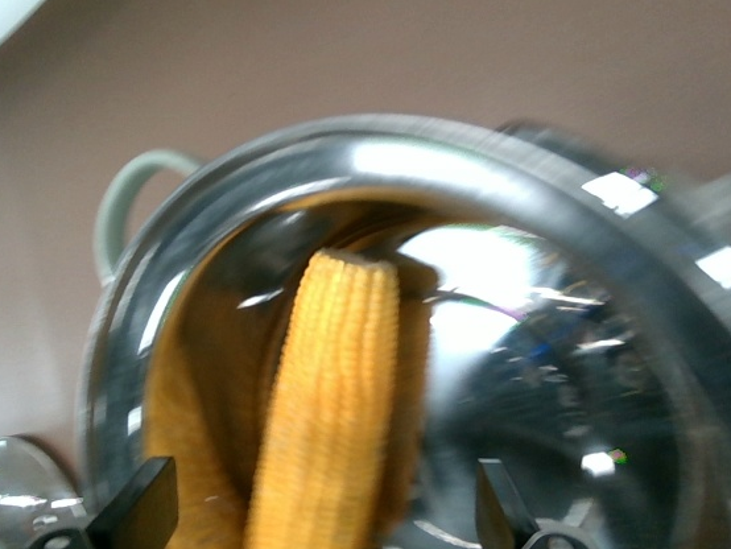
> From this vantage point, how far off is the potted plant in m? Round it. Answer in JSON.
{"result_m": null}
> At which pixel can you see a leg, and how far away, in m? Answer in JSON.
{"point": null, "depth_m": null}
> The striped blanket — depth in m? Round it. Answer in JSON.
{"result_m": null}
